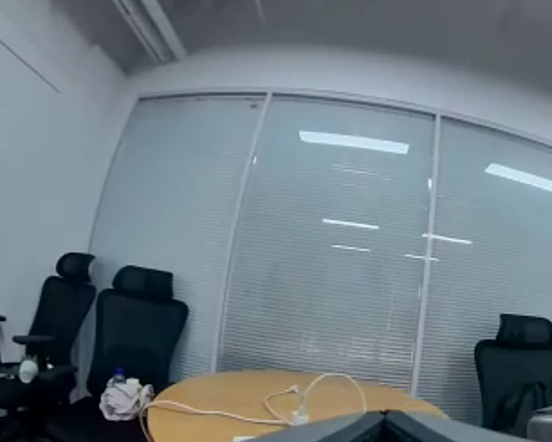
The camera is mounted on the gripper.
* **the surface at (x=266, y=428) depth from viewpoint:** 0.6 metres
* **Euclidean the surface at (x=276, y=134)–the surface at (x=177, y=332):** 1.2 metres
* **real distance the surface at (x=266, y=428) to the surface at (x=354, y=240):** 1.0 metres
* **the surface at (x=329, y=267) camera range:** 1.4 metres
